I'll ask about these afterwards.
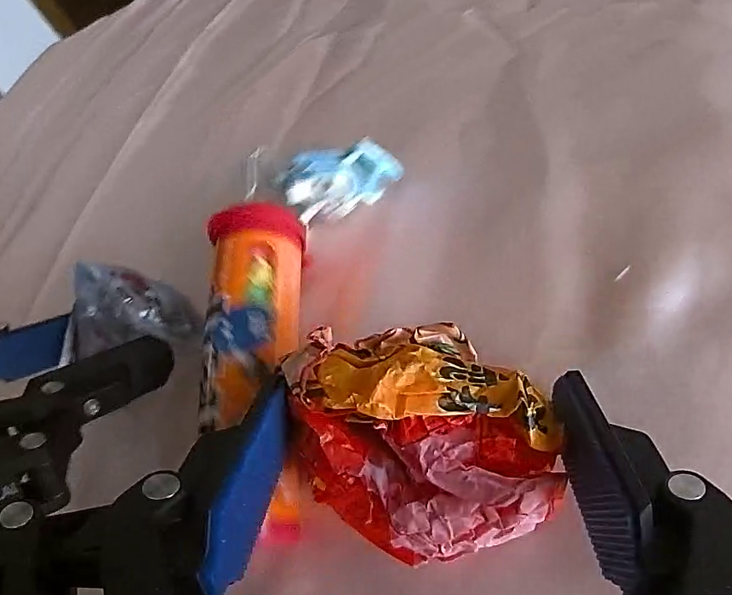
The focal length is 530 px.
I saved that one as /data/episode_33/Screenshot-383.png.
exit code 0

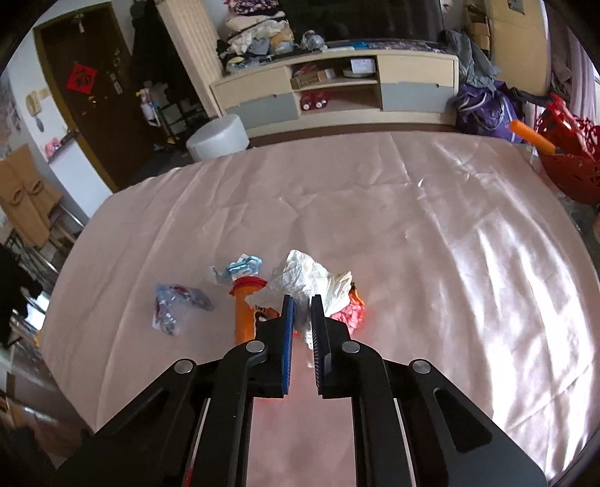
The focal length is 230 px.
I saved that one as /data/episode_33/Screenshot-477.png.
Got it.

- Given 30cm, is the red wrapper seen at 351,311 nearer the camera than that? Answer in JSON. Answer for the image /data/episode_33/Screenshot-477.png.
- {"result": true}
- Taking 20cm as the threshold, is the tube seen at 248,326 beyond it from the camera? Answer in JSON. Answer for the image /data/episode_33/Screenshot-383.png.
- {"result": false}
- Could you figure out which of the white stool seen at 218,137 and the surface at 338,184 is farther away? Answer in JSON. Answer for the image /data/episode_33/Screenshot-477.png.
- {"result": "white stool seen at 218,137"}
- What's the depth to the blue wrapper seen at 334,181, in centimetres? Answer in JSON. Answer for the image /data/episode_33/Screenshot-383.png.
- {"result_cm": 16.5}
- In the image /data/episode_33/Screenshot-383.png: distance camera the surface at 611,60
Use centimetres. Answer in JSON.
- {"result_cm": 17.0}
